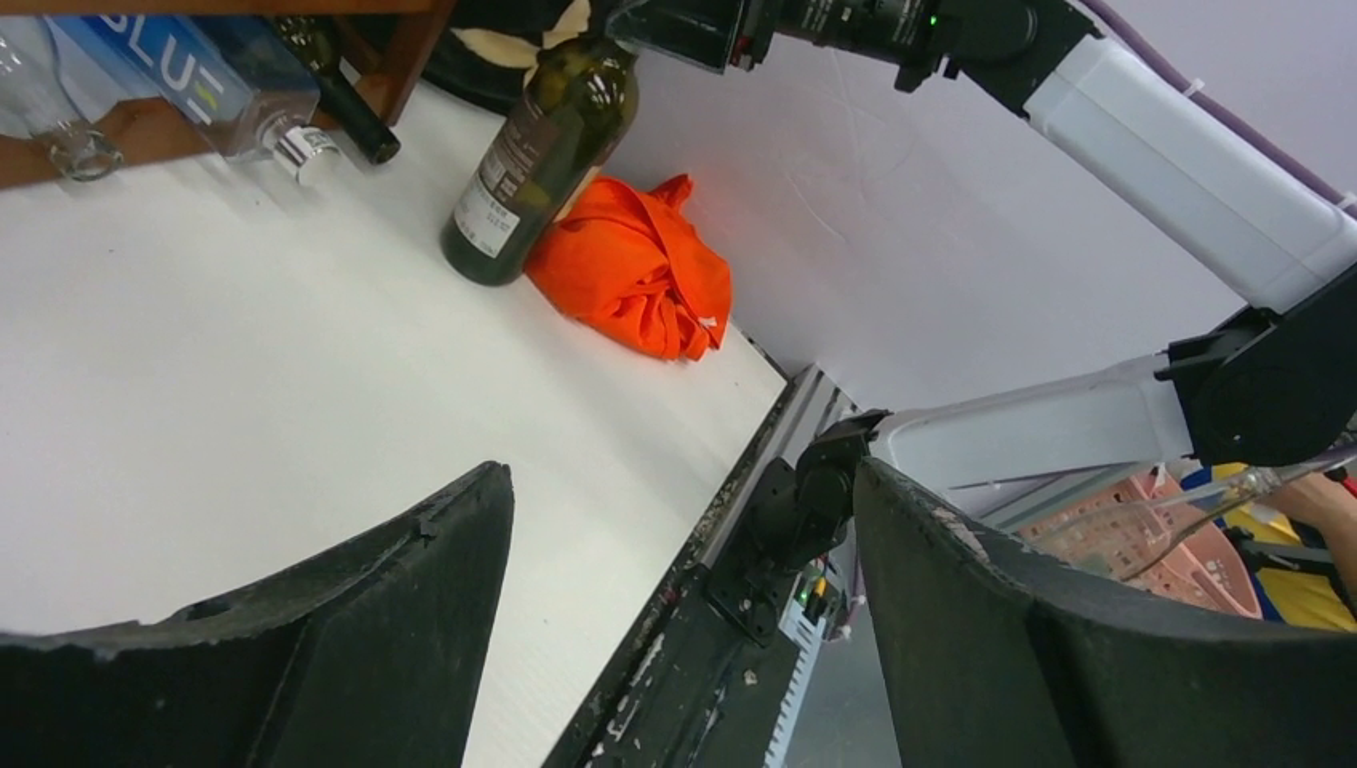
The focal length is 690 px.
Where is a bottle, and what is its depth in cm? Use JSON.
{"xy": [567, 124], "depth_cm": 47.3}
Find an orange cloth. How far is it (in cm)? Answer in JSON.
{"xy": [624, 268], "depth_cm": 61.0}
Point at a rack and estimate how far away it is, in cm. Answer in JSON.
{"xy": [152, 135], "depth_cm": 42.7}
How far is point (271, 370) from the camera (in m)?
0.419
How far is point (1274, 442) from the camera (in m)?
0.370
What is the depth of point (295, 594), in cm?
7.9
